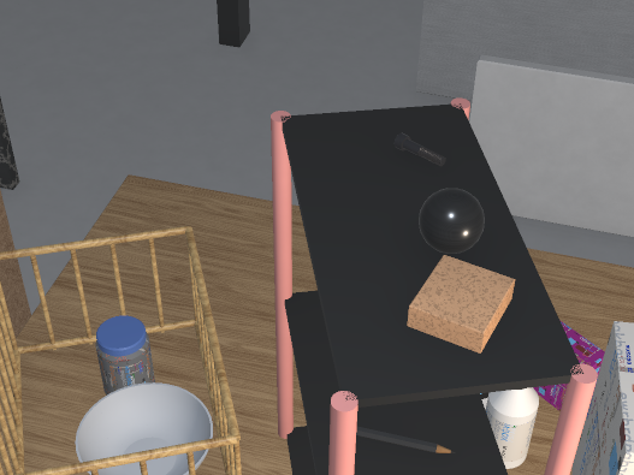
- In three-dimensional space, how far apart are the jar at (124, 354) and the bowl at (143, 429), in cm? Just the number.
= 11
- Need to know if the surface at (60, 241) is further from the camera than the bottle at (513, 422). Yes or no?
= yes
- depth check: the surface at (539, 231) beyond the surface at (557, 391)? Yes or no?
= yes
- Estimate the distance from the camera to the jar at (124, 354). Measure in cm. Just the number.
= 135
- What's the camera depth reading for the box at (461, 303), in cm? Just the number.
= 82
- depth check: the surface at (231, 195) vs the surface at (194, 306), which is farther
= surface at (231, 195)
- depth check: the surface at (602, 205) vs the surface at (99, 413), which is farther
= surface at (602, 205)
- Has the bowl at (143, 429) got more than 58cm of space between it and the camera? Yes or no?
= yes
